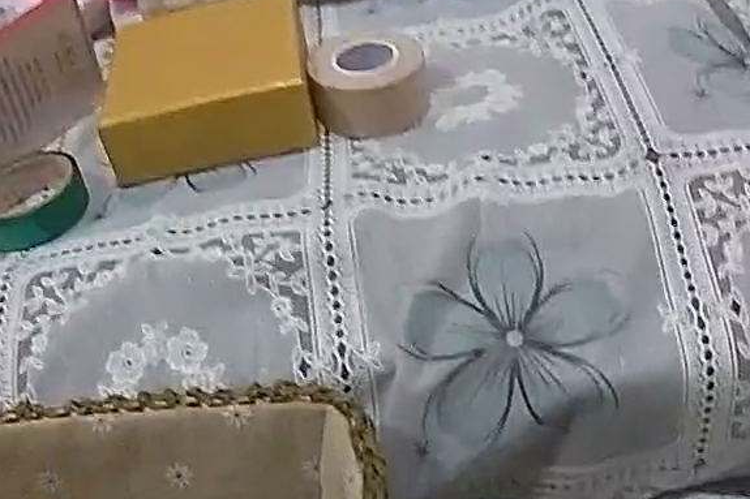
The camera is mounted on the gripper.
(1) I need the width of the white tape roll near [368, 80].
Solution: About 1.7 inches
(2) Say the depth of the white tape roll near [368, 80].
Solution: About 14.8 inches
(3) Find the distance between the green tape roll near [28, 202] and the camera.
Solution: About 15.5 inches
